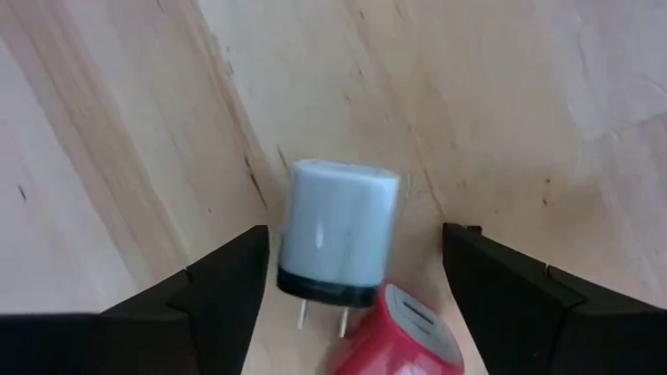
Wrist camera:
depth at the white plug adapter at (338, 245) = 91 mm.
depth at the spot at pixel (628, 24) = 95 mm.
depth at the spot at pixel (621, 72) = 97 mm.
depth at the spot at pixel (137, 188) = 130 mm.
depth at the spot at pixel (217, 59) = 116 mm.
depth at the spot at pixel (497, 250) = 83 mm.
